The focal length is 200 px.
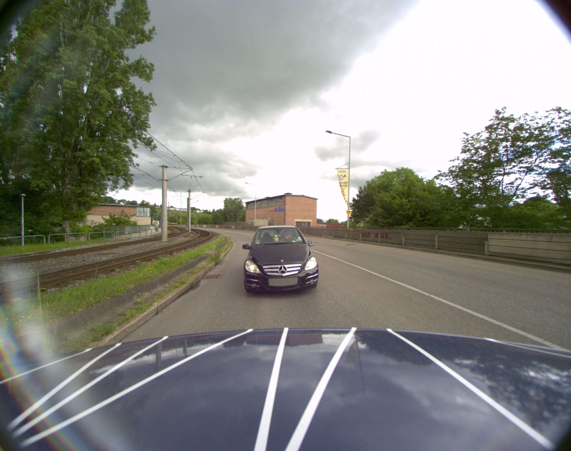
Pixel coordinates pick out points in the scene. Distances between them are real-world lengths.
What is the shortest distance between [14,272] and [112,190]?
15.4 meters

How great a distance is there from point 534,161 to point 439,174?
4616 millimetres

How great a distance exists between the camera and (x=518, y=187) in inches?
502

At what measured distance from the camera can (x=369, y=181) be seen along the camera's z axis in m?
34.7

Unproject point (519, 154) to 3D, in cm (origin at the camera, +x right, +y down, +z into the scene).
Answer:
(1401, -438, 1206)

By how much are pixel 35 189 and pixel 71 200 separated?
135 inches

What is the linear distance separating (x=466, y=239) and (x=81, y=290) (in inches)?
526

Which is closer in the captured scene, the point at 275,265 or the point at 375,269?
the point at 275,265

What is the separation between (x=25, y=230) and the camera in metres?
15.4

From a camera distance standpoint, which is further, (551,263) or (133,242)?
(133,242)

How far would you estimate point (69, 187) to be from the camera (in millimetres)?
17169

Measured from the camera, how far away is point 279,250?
16.8 feet

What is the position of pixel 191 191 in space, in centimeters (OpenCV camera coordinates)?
(-1523, -584, 3201)

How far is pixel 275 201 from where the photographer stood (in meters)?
53.8

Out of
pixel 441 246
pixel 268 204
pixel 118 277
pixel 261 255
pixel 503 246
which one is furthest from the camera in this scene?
pixel 268 204

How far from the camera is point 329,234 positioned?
20846 millimetres

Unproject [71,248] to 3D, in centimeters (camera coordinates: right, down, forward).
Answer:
(-1425, 136, 1330)

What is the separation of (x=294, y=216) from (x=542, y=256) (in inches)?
1790

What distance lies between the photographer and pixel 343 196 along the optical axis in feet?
67.8

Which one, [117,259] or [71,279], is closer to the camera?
[71,279]

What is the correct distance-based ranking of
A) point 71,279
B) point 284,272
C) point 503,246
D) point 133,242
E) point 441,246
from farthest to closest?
point 133,242
point 441,246
point 503,246
point 71,279
point 284,272

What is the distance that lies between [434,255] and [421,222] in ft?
43.3

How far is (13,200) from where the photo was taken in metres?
17.2
